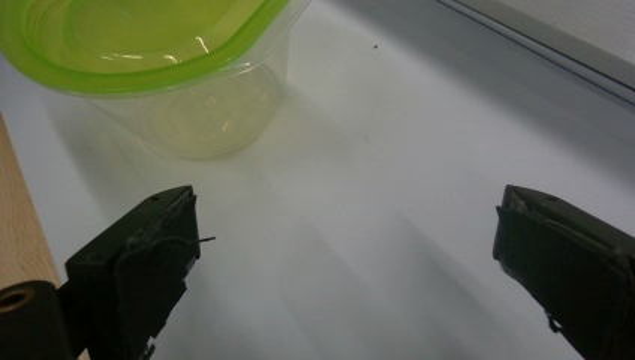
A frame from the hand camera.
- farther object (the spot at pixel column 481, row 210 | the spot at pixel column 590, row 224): The spot at pixel column 481, row 210
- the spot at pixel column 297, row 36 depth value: 7.6 in
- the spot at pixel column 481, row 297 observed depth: 4.7 in
